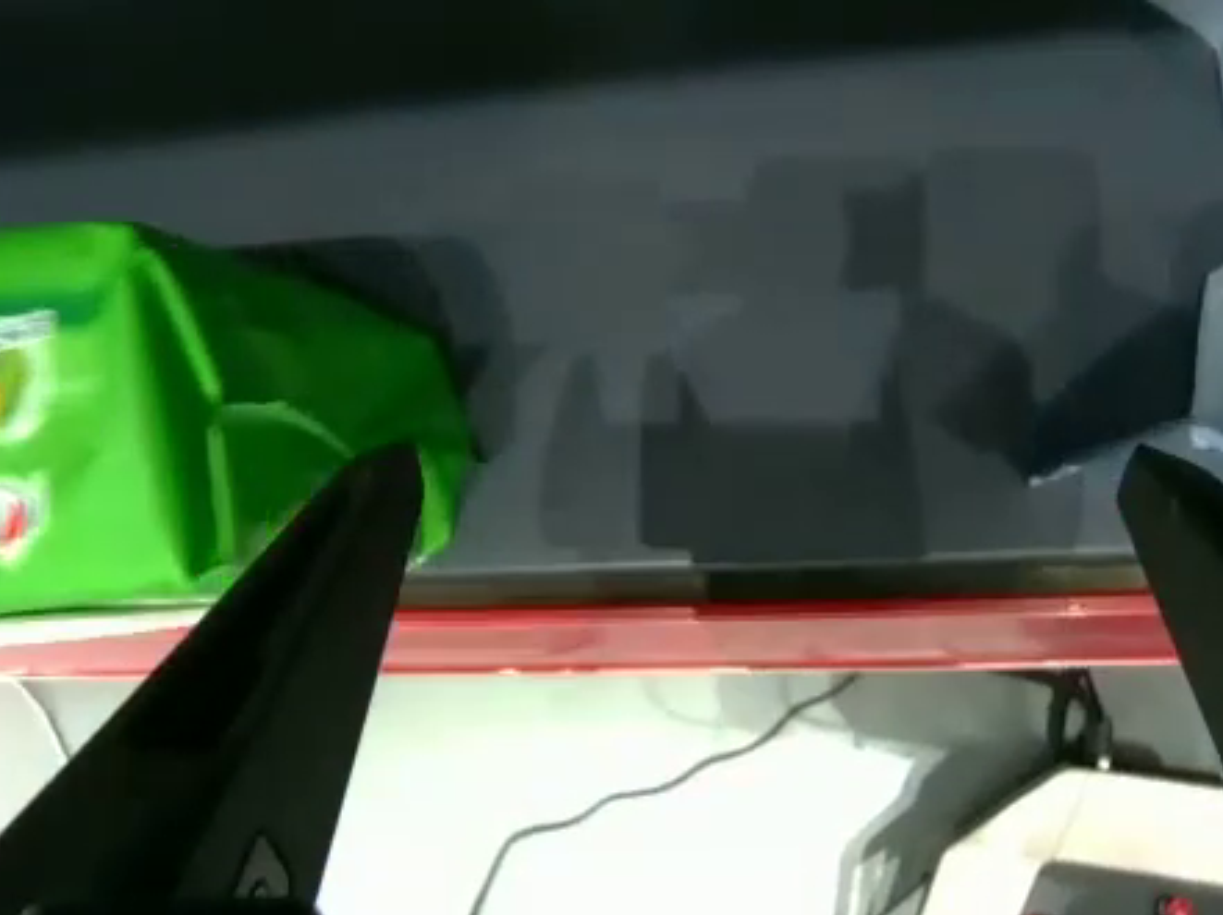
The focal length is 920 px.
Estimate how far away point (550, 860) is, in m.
1.162
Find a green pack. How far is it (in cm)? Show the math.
Position in the image: (73, 417)
Endpoints: (125, 224), (154, 605)
Size in the image = sqrt((154 - 125)^2 + (605 - 224)^2) = 382 px
Actual size ≈ 6.1 cm
Distance from the camera = focal length * actual size / size in the image = 920 * 6.1 / 382 = 14.7 cm
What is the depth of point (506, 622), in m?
0.240
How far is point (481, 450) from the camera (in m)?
0.241
